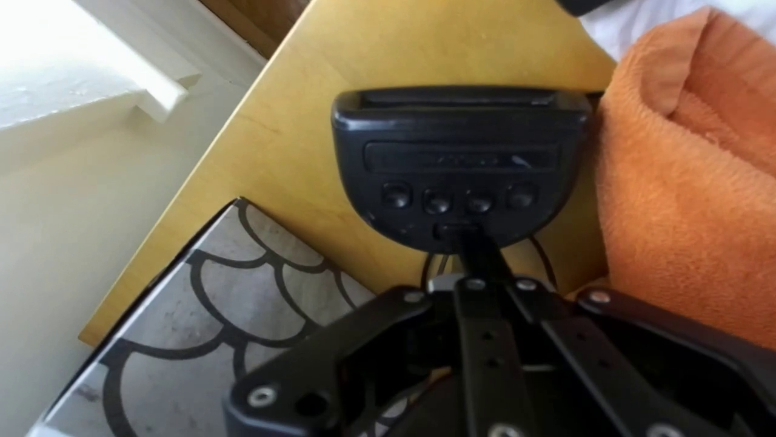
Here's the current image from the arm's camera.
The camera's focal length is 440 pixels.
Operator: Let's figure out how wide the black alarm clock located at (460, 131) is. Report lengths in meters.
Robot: about 0.053 m
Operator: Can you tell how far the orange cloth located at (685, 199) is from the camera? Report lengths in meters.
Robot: about 0.153 m
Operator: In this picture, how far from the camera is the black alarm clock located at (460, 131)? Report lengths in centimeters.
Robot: about 15.3 cm
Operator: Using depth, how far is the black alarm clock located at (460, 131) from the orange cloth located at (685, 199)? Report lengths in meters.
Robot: about 0.081 m
